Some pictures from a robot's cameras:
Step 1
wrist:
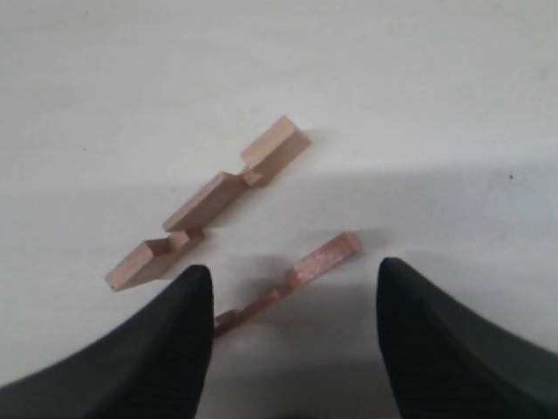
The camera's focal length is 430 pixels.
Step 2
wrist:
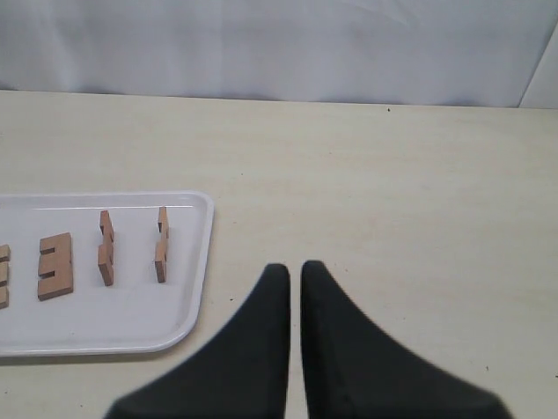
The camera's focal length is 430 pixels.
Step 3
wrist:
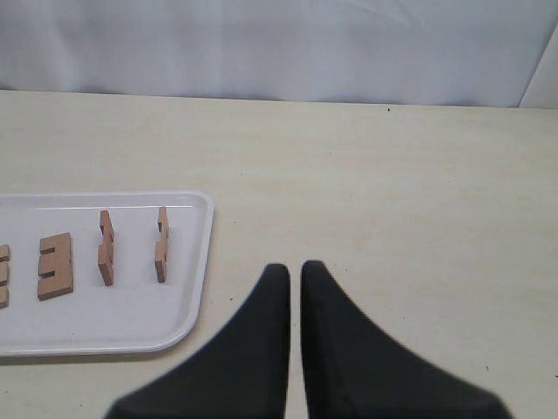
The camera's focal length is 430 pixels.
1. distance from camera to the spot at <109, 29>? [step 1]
about 16.9 cm
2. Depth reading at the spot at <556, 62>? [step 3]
about 66.6 cm
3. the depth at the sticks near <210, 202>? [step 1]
about 13.5 cm
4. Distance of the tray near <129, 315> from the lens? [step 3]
about 35.0 cm
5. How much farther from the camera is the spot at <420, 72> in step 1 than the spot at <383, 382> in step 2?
7.9 cm
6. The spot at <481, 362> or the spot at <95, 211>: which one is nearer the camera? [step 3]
the spot at <481, 362>
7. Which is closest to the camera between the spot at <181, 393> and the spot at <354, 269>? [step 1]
the spot at <181, 393>
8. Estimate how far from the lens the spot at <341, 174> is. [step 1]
about 14.5 cm
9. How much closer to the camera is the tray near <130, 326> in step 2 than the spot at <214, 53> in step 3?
33.0 cm
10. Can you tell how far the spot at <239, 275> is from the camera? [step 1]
about 15.2 cm
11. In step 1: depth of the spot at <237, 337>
about 15.1 cm
